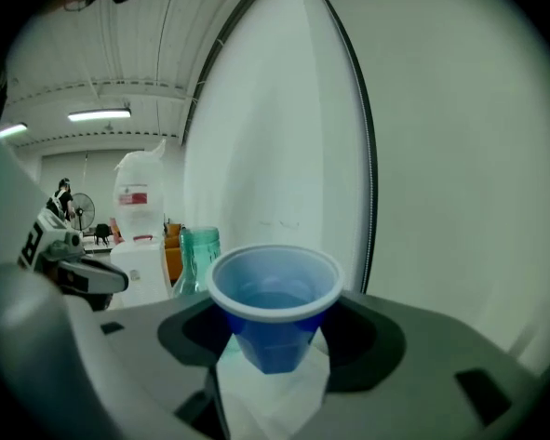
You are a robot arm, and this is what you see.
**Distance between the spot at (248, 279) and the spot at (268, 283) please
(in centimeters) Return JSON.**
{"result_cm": 1.6}

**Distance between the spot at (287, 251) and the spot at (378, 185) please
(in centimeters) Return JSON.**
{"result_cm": 23.2}

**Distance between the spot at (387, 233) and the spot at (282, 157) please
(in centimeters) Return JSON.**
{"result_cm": 22.6}

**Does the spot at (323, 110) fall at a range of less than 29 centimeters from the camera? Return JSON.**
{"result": true}

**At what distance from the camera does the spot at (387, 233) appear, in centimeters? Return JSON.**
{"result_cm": 20.9}

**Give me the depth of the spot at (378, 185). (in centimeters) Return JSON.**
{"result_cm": 21.7}

